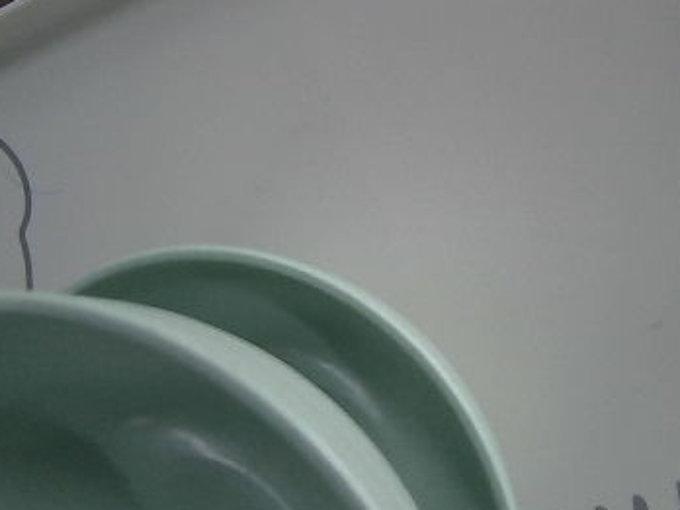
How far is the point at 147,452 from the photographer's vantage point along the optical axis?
202 millimetres

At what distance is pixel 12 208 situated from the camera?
27.7cm

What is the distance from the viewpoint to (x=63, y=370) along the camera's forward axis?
0.188 metres

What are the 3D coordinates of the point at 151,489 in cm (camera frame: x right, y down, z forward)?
(-4.1, 5.1, 20.4)

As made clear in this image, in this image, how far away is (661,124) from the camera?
216 mm

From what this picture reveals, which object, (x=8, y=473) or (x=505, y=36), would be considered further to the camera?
(x=505, y=36)

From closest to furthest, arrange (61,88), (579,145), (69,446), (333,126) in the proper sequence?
(69,446)
(579,145)
(333,126)
(61,88)

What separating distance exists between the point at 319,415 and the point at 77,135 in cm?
12.6

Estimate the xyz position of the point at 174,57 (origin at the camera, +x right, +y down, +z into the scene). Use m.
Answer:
(-0.047, -0.056, 0.256)

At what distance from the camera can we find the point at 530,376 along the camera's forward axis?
231 mm

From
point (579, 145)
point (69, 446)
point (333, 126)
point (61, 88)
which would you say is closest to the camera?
point (69, 446)

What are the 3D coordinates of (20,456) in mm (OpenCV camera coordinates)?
(-68, 43, 200)

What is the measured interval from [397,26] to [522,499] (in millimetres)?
127

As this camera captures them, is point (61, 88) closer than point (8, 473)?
No

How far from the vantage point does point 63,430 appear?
199mm

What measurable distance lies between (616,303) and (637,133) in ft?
0.139

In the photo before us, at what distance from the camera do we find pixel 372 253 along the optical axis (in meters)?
0.242

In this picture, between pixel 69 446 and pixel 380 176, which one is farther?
pixel 380 176

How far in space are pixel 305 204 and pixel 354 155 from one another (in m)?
0.019

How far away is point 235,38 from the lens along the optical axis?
9.83 inches

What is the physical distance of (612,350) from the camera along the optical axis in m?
0.224

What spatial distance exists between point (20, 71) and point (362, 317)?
12.8 cm

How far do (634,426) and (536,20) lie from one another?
0.104 meters
